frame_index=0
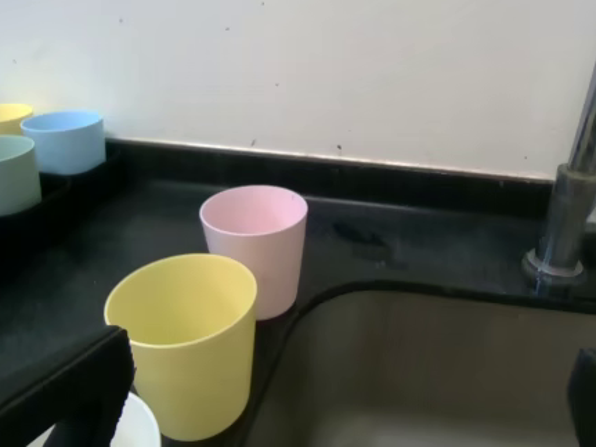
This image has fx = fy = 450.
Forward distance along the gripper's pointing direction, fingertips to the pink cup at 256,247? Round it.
approximately 18 cm
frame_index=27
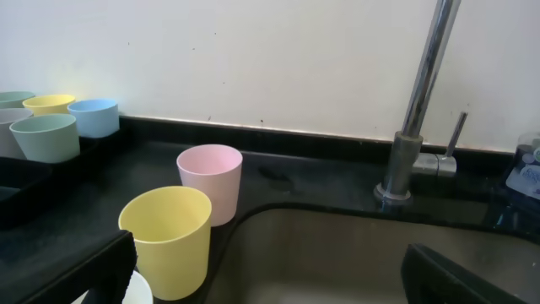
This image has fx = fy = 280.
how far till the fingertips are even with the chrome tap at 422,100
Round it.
approximately 28 cm
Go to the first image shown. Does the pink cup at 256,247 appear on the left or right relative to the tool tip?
left
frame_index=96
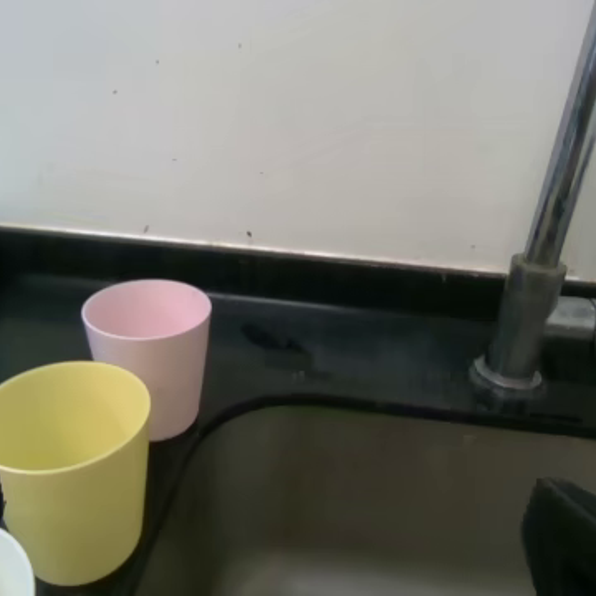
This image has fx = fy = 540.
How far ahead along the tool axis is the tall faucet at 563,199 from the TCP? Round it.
approximately 28 cm
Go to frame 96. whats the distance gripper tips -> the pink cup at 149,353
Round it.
approximately 22 cm
